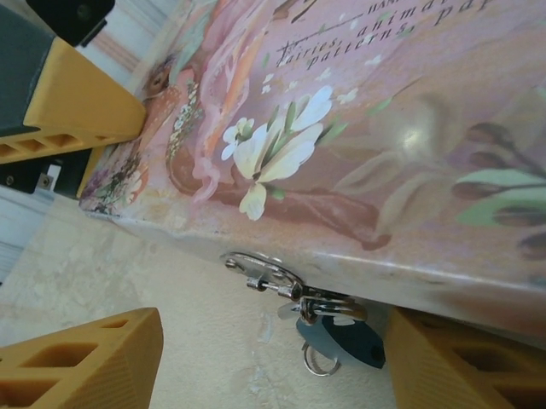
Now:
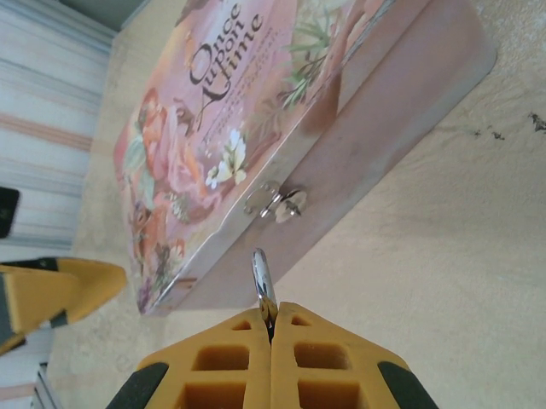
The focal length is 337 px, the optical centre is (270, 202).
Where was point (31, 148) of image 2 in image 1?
hidden
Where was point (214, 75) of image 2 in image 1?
out of view
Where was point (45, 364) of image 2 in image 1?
[0, 284]
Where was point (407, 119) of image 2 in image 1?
out of view
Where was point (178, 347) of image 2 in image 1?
on the gripper
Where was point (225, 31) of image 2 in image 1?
out of view
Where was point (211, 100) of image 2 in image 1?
out of view
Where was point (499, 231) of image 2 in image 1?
out of view
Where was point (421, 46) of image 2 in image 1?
out of view
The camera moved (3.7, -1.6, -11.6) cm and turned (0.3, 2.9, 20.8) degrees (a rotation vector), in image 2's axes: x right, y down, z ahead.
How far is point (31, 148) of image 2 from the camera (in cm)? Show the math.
In image 1: hidden, so can't triangulate
Estimated depth ≈ 68.5 cm
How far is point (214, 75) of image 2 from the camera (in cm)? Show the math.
In image 1: out of view, so can't triangulate
Estimated depth ≈ 20.1 cm
